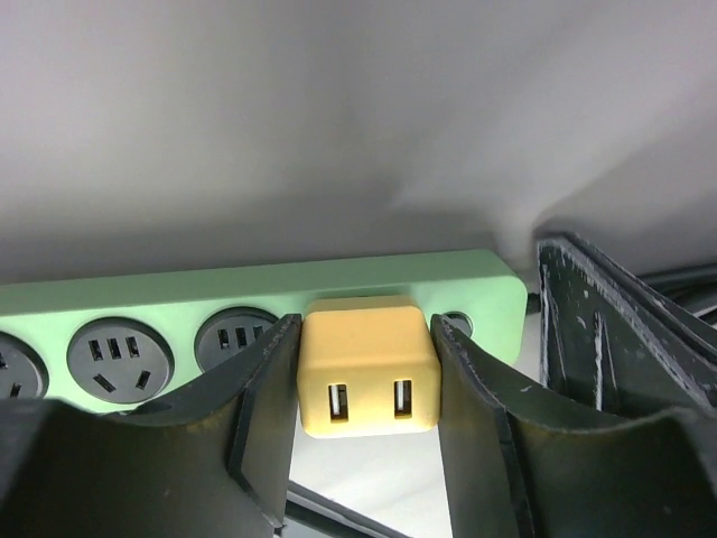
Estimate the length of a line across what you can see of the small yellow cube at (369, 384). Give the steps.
Real size: about 4.7 cm
Edge pixels: (364, 297), (372, 435)
Size in the image = sqrt((372 - 364)^2 + (435 - 297)^2) = 138 px
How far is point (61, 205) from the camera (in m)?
0.174
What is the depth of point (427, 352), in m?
0.128
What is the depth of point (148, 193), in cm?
17.3
